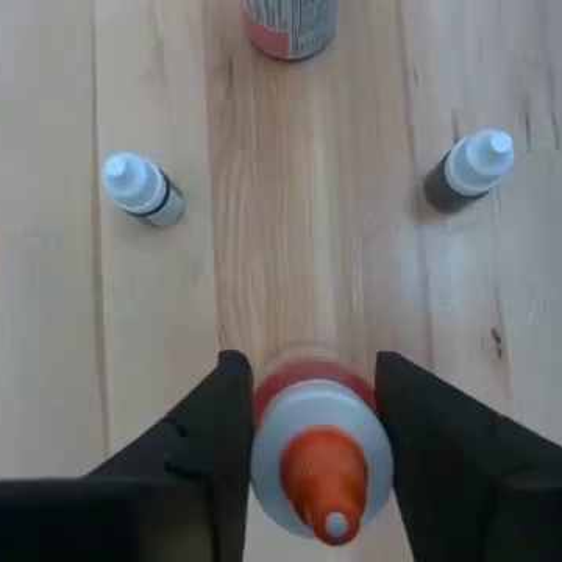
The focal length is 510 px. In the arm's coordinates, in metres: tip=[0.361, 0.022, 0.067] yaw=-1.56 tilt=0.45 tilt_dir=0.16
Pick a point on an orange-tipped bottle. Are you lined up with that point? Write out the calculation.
Orange-tipped bottle: pixel (322, 455)
Spot straight below the gripper: (314, 370)
Gap right in the picture ≈ 0.001 m
Gap up in the picture ≈ -0.012 m
Picture right, in the arm's axes = (cos(yaw), sin(yaw)) = (cos(-1.56), sin(-1.56)) = (0.011, -1.000)
Picture up, in the arm's axes = (-sin(yaw), cos(yaw)) = (1.000, 0.011)
Move = gap right · picture right + gap up · picture up = 0.001 · (0.011, -1.000) + (-0.012) · (1.000, 0.011) = (-0.012, -0.001) m
Target = tip + move = (0.361, 0.022) + (-0.012, -0.001) = (0.349, 0.021) m
Distance to move = √((-0.012)² + (-0.001)²) = 0.012 m
Lined up (within 0.02 m)? 0.012 < 0.02, so yes
